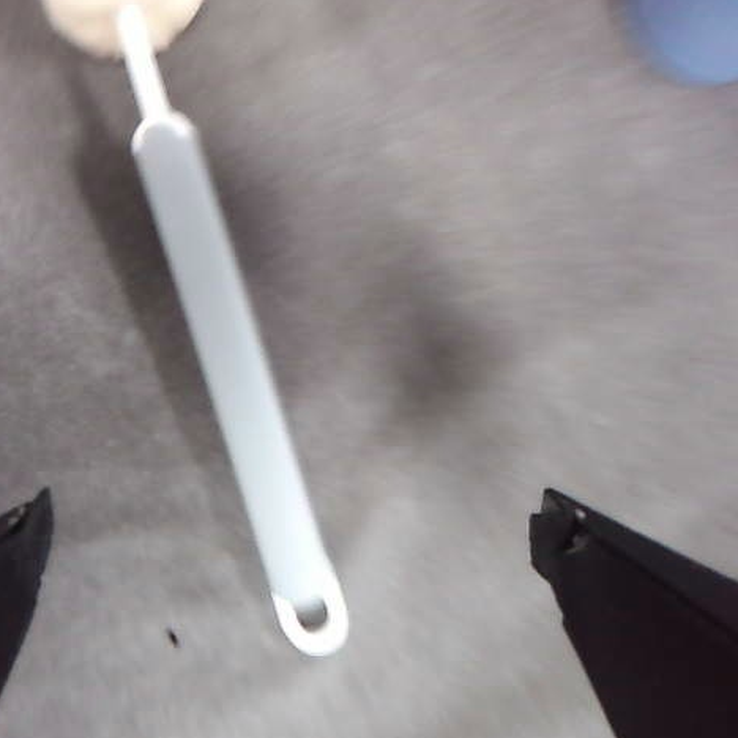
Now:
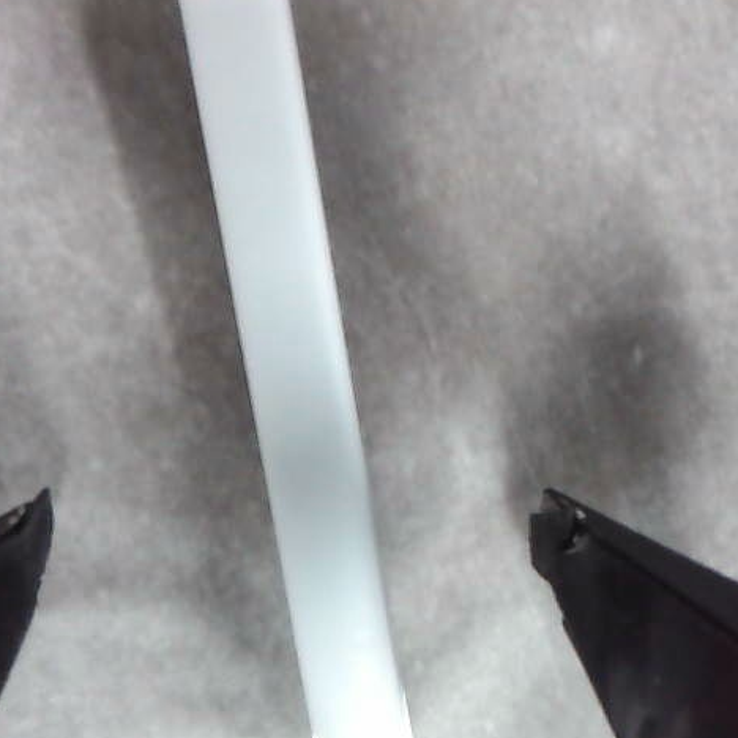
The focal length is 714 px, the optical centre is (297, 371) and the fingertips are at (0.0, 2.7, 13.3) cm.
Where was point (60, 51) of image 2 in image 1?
[63, 191]
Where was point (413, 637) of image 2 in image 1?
[332, 526]
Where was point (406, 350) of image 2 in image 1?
[302, 346]
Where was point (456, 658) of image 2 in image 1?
[362, 536]
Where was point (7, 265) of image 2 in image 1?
[41, 324]
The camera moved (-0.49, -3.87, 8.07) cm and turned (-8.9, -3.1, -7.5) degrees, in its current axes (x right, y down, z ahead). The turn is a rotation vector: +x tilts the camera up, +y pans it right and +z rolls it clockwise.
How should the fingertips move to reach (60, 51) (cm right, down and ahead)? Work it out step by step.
In image 1: (63, 191)
Lens distortion: small
With the camera's turn undone = (63, 191) rotated by (8.9, 3.1, 7.5) degrees = (127, 43)
Disparity in x = 127 - 60 = 67 px
Pixels from centre = 127 - 297 = -170 px
Depth = (focal length * move right - pixels from centre * move ahead) / disparity = (714 * (-0.49) - (-170) * 8.07) / 67 = (-349.86 - (-1371.9)) / 67 = 1022.04 / 67 = 15.3 cm
Right of the camera = (x - centre x) * depth / focal length = (60 - 297) * 15.3 / 714 = -5.1 cm
Down from the camera = (y - centre y) * depth / focal length = (51 - 371) * 15.3 / 714 = -6.9 cm
From the fingertips = (right, down, depth) - fingertips = (-5.1, -6.9, 15.3) - (0.0, 2.7, 13.3) = (-5.1, -9.6, 2.0) cm
Is that point where the fingertips would close? no
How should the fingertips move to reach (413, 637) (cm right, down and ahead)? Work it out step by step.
In image 1: (332, 526)
Lens distortion: small
With the camera's turn undone = (332, 526) rotated by (8.9, 3.1, 7.5) degrees = (357, 419)
Disparity in y = 419 - 637 = -218 px
Pixels from centre = 419 - 371 = 48 px
Depth = (focal length * move down - pixels from centre * move ahead) / disparity = (714 * (-3.87) - 48 * 8.07) / (-218) = (-2763.18 - 387.36) / (-218) = -3150.54 / (-218) = 14.5 cm
Right of the camera = (x - centre x) * depth / focal length = (413 - 297) * 14.5 / 714 = 2.4 cm
Down from the camera = (y - centre y) * depth / focal length = (637 - 371) * 14.5 / 714 = 5.4 cm
From the fingertips = (right, down, depth) - fingertips = (2.4, 5.4, 14.5) - (0.0, 2.7, 13.3) = (2.4, 2.7, 1.2) cm
Is that point where the fingertips would close? no
